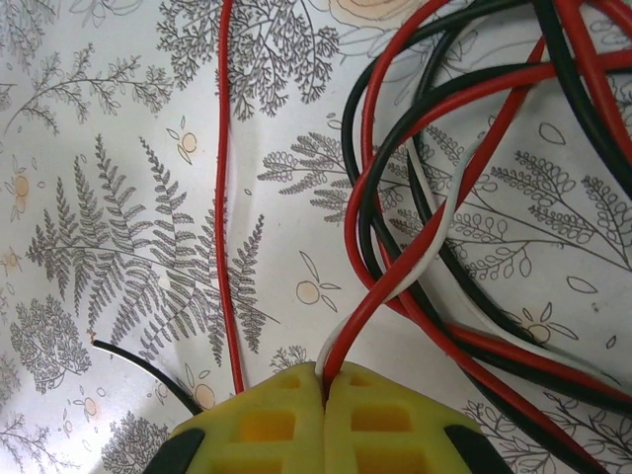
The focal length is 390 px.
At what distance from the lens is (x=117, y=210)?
0.17m

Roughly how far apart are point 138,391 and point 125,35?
0.506 feet

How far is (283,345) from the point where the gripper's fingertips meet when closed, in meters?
0.04

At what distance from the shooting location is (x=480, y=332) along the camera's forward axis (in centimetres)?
10.2

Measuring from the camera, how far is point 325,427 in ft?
0.21

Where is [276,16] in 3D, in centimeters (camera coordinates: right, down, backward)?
(-1.4, -7.2, -12.5)

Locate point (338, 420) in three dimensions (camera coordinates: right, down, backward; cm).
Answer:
(0.3, 3.2, -6.6)

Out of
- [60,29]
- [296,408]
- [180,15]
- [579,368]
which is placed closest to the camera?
[296,408]

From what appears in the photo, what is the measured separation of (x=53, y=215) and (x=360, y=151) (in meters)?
0.17

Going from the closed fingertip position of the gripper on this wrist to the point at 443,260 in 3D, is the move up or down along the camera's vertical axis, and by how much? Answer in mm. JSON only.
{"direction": "up", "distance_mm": 29}

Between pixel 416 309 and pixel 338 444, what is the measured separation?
0.05 metres

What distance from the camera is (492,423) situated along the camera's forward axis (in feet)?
0.34

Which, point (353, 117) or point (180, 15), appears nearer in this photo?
point (353, 117)

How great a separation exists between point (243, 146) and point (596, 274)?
11.0 centimetres

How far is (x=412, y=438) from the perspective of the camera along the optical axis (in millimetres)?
61

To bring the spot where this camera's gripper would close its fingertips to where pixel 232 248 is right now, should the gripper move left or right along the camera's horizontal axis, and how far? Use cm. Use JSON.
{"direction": "left", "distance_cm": 3.3}

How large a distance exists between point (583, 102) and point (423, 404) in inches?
2.73

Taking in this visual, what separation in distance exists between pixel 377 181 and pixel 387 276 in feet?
0.09

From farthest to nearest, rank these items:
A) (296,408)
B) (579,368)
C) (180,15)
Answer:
(180,15) > (579,368) > (296,408)

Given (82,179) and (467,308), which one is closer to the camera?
(467,308)

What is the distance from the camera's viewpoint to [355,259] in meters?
0.11

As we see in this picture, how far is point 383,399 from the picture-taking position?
0.240 ft

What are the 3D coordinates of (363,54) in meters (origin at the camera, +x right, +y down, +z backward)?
(0.013, -0.053, -0.112)

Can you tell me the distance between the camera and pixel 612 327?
0.292 feet

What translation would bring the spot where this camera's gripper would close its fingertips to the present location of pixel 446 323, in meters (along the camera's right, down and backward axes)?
(0.034, -0.012, -0.011)

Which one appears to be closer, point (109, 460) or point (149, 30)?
point (149, 30)

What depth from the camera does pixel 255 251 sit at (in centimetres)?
13.6
